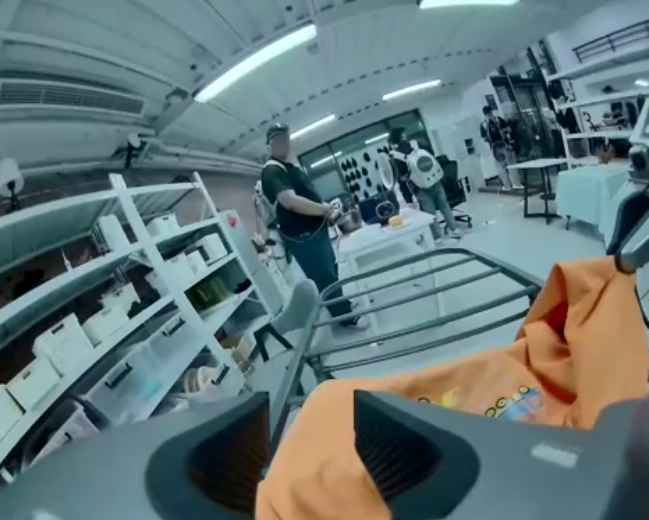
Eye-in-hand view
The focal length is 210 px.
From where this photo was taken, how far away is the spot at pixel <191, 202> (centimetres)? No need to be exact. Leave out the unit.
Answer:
264
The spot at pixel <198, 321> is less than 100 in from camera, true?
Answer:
Yep.
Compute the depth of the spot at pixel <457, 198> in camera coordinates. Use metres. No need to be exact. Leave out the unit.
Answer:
2.96
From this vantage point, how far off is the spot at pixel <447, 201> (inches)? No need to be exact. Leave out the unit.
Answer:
118
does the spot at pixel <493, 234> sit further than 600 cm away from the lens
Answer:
Nope.
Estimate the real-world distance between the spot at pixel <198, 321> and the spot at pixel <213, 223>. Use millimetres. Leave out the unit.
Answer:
1101
